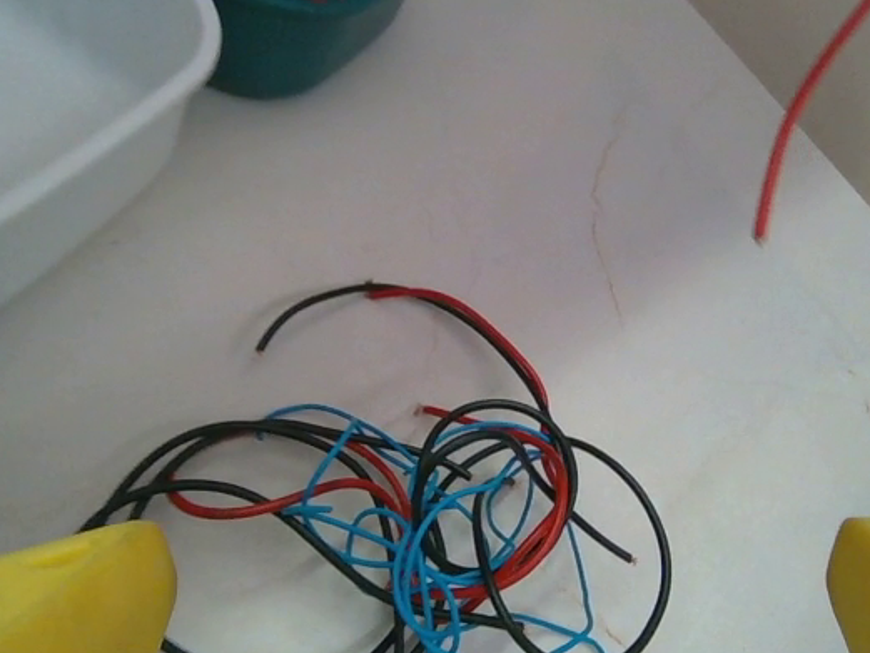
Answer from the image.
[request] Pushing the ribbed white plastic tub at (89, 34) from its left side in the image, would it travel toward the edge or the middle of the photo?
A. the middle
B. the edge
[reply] A. the middle
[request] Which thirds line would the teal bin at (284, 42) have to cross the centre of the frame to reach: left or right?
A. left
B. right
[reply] B. right
